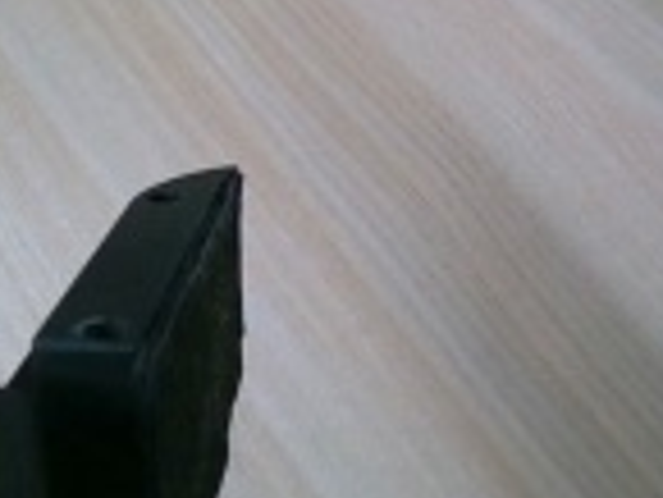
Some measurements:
Could you check which is nearer to the camera, the spot at (6, 75) or the spot at (441, 180)?
=> The spot at (441, 180).
depth of the spot at (564, 70)
I need it in centimeters. No need to be exact.
=> Around 17 cm.
Please estimate how far the spot at (477, 303) lies from the spot at (372, 317). I need it in centimeters. No need to be exact.
=> Around 2 cm.
Please tell me the depth of the spot at (93, 171) as seen from the camera. I need it in centimeters. No need to be exact.
=> Around 19 cm.
Range to the spot at (473, 15)? I need it in centimeters. No need to be exact.
=> Around 18 cm.
The spot at (372, 317) is how far from the camera? I need it in centimeters. No need to be exact.
=> Around 17 cm.
